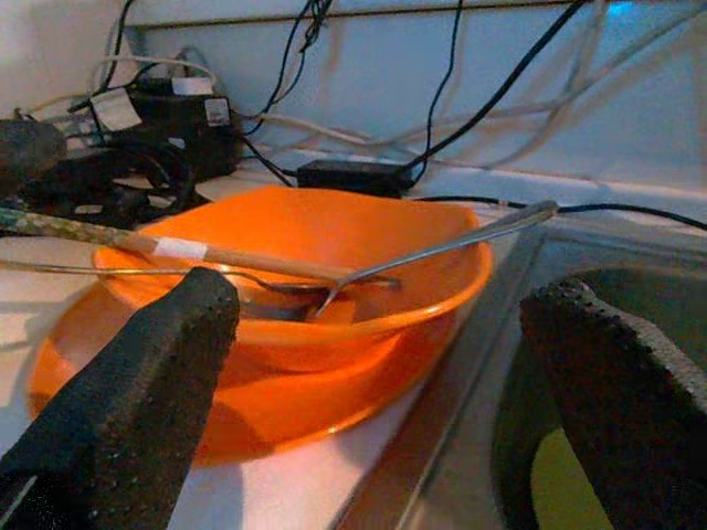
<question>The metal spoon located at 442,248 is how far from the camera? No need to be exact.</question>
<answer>23cm</answer>
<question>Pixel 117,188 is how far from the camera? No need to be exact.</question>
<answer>43cm</answer>
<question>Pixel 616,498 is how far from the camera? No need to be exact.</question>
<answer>7cm</answer>
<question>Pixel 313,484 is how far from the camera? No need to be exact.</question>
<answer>17cm</answer>
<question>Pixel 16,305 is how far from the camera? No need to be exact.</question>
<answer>29cm</answer>
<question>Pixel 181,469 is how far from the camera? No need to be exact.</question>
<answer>7cm</answer>
